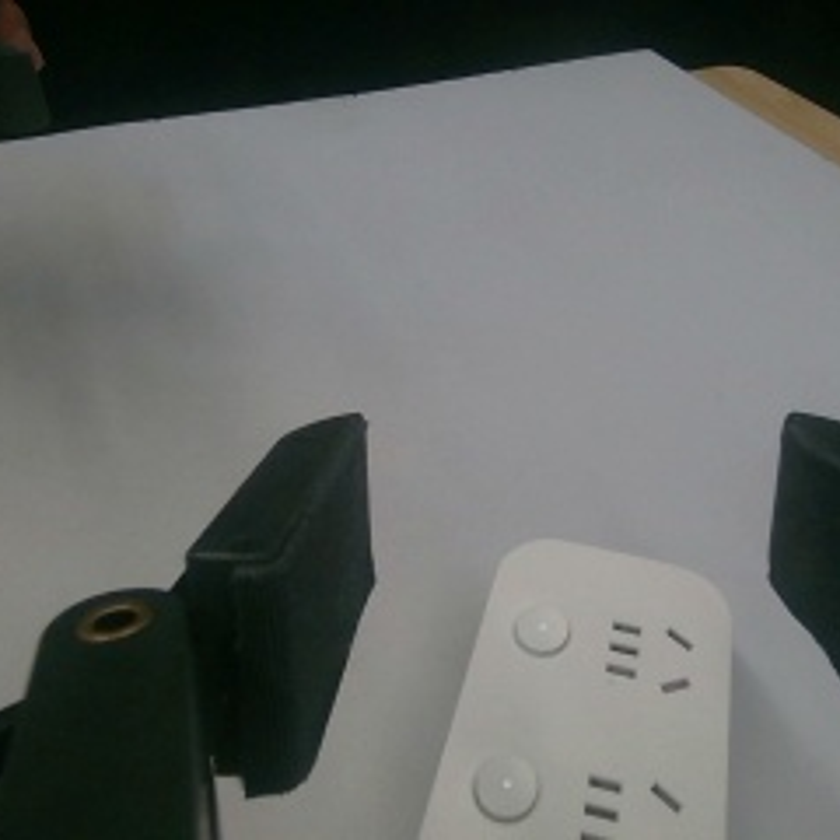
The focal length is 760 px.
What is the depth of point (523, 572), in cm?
21.7
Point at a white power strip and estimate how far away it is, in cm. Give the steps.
Location: (589, 740)
Endpoints: (463, 691), (729, 691)
Size in the image = 729 - 463 = 266 px
True size: about 6.8 cm
Depth = focal length * true size / size in the image = 760 * 6.8 / 266 = 19.4 cm
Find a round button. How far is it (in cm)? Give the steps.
Location: (505, 782)
Endpoints: (474, 789), (537, 789)
Size in the image = 537 - 474 = 63 px
True size: about 1.4 cm
Depth = focal length * true size / size in the image = 760 * 1.4 / 63 = 16.9 cm
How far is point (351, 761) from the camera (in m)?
0.207
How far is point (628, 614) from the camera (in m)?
0.209
